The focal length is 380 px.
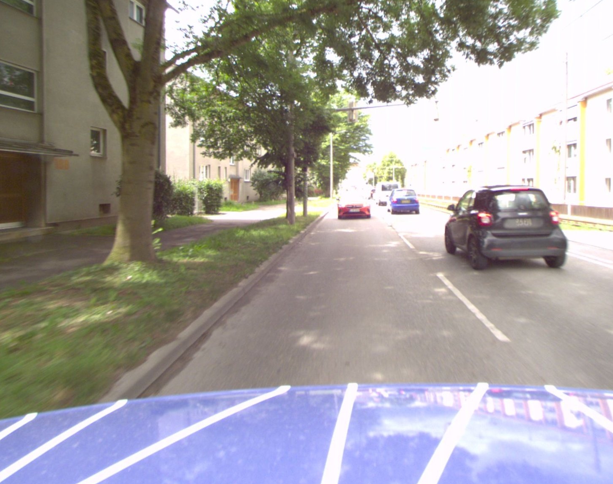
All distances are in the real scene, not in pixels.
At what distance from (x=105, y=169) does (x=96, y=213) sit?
5.18ft

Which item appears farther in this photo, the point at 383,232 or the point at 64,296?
the point at 383,232

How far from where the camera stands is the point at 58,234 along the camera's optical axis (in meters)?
12.9

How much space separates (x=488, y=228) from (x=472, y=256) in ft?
3.10

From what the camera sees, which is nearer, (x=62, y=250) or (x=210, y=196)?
(x=62, y=250)

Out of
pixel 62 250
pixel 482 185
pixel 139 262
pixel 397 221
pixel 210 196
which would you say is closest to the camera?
pixel 139 262

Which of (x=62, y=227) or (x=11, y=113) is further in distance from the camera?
(x=62, y=227)

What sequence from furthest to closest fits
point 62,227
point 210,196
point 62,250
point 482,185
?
point 482,185
point 210,196
point 62,227
point 62,250

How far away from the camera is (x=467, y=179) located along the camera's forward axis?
5234cm

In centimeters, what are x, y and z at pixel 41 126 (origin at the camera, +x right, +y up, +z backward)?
(-752, 342, -1187)

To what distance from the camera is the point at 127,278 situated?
6.28m

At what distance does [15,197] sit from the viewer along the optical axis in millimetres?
11967

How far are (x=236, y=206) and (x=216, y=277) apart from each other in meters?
22.6

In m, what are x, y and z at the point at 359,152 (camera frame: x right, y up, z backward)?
(7.57, 12.12, -50.15)

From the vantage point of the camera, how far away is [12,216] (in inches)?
471

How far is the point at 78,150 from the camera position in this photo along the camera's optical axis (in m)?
13.2

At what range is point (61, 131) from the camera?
12517 millimetres

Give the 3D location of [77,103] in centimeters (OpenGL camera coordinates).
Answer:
(-722, 452, -1291)

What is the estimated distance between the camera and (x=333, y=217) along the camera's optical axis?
21766 mm

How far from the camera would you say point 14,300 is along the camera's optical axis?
6.10m

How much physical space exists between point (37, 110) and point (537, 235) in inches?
527

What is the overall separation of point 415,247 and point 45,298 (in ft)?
25.6

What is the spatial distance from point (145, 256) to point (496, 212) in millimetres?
6159
